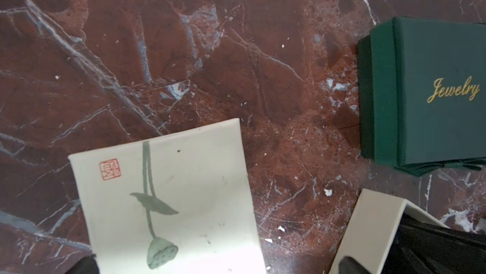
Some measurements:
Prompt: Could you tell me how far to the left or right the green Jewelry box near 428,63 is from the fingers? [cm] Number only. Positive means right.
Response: +12.8

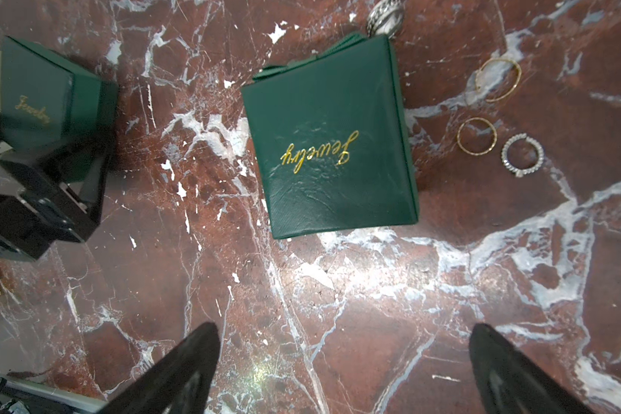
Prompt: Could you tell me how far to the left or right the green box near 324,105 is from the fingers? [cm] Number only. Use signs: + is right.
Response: -1.0

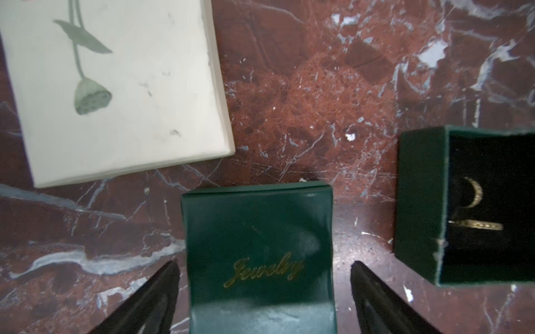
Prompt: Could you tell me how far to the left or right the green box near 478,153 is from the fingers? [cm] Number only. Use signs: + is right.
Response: +13.1

